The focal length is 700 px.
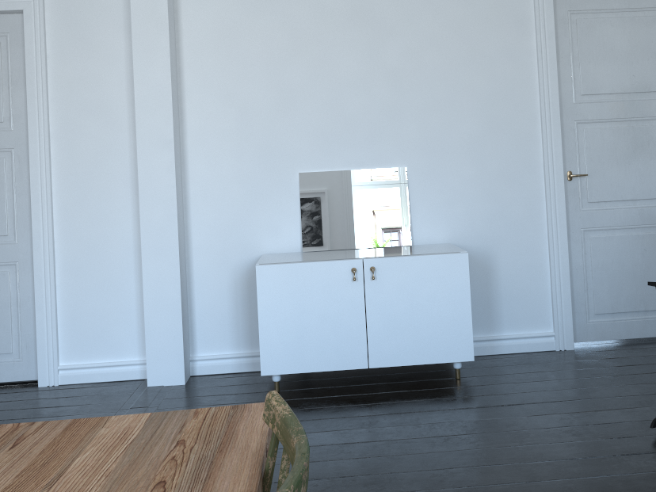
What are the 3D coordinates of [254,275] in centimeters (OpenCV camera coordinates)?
(-46, 18, 453)

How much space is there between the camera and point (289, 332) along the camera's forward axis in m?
3.99

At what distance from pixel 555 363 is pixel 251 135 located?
7.71 feet

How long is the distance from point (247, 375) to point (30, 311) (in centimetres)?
143

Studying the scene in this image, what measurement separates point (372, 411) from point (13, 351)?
2.40 meters

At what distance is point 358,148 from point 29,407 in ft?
7.95

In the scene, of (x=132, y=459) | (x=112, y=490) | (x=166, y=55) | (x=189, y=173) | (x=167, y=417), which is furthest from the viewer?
(x=189, y=173)

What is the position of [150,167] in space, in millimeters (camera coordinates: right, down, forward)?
(-1071, -478, 4251)

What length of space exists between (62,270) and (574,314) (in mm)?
3305

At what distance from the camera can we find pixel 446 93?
4.43 m

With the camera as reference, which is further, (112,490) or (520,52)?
(520,52)

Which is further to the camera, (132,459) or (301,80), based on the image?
(301,80)

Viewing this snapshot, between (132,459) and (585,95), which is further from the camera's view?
(585,95)

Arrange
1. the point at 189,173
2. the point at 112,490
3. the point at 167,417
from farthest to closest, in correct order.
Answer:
the point at 189,173 → the point at 167,417 → the point at 112,490

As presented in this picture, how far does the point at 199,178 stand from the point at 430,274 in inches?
62.7

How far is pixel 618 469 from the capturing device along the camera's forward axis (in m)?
2.82

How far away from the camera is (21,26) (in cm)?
440

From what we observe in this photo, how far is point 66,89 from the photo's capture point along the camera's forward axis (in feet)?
14.4

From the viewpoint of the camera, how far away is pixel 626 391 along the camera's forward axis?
3705 mm

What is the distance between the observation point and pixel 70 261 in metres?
4.50

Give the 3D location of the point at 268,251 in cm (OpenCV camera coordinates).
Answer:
(-37, 3, 451)

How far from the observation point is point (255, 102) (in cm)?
442

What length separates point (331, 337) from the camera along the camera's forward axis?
13.1 ft
